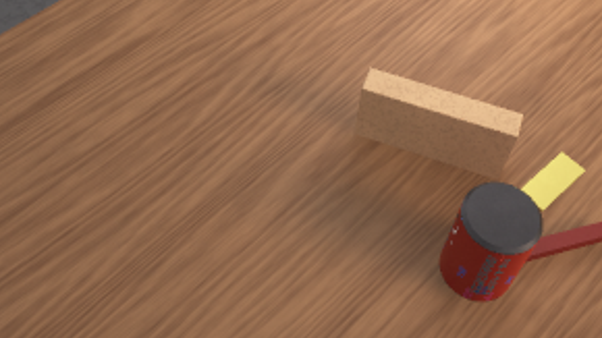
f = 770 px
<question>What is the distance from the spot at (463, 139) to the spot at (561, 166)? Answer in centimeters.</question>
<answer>12.9 cm</answer>
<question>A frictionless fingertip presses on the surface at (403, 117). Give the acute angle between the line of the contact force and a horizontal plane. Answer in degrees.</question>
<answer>0 degrees</answer>
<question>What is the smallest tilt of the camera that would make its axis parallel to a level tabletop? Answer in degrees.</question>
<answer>57 degrees</answer>
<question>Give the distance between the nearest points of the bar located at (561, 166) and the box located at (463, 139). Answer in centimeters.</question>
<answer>2.5 cm</answer>
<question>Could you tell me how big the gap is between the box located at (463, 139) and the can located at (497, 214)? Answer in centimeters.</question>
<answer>7.6 cm</answer>
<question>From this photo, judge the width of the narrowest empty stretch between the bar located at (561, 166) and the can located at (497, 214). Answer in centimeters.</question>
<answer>6.9 cm</answer>
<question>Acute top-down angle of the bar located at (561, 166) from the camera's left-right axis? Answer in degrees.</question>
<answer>42 degrees</answer>
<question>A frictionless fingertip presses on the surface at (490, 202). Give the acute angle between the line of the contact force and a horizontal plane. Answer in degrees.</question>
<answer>90 degrees</answer>
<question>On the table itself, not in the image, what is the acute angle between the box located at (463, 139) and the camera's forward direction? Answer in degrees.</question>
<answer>74 degrees</answer>
